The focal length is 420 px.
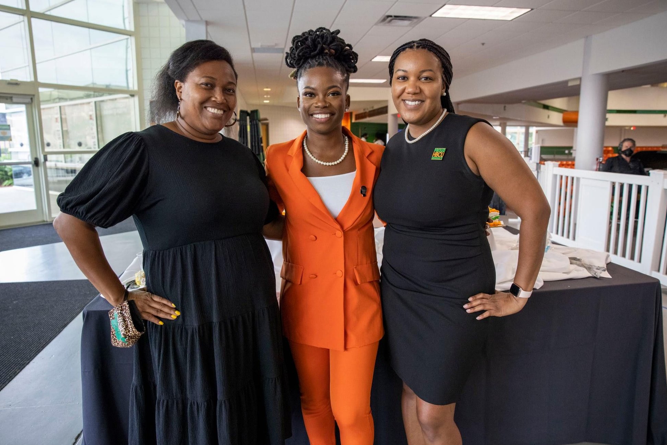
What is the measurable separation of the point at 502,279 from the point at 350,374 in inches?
37.4

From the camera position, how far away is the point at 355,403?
1546mm

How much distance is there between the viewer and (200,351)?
1.31 metres

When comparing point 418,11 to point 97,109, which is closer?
point 418,11

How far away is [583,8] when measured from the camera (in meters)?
6.06

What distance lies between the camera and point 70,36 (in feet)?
29.8

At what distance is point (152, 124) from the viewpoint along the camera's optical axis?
5.44ft

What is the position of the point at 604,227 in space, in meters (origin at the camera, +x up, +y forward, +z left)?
(-0.07, 5.71, -3.64)

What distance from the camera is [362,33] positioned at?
7356mm

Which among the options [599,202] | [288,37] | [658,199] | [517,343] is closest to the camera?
[517,343]

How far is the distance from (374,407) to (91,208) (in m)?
1.45

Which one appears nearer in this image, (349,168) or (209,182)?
(209,182)

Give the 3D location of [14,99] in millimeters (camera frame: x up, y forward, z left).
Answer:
(2408, 8269, 6238)

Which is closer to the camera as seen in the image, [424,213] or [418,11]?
[424,213]

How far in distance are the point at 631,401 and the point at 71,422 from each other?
2987 mm

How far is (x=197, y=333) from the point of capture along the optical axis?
4.31ft

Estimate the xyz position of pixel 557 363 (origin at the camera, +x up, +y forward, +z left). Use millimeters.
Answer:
(-673, 2033, -1071)

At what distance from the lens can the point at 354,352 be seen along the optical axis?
1535mm

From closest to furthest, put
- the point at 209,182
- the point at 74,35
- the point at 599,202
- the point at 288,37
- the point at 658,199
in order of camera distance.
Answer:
1. the point at 209,182
2. the point at 658,199
3. the point at 599,202
4. the point at 288,37
5. the point at 74,35

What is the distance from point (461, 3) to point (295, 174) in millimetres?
5448

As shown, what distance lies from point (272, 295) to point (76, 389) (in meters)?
2.07

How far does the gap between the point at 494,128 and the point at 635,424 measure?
1.71m

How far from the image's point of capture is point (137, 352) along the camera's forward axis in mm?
1381
